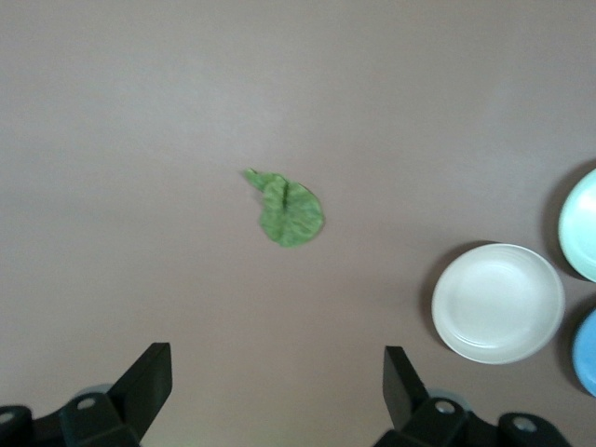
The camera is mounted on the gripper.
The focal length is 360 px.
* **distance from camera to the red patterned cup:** no red patterned cup in view
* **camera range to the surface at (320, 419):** 64cm
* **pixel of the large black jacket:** large black jacket not visible
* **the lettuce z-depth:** 58cm
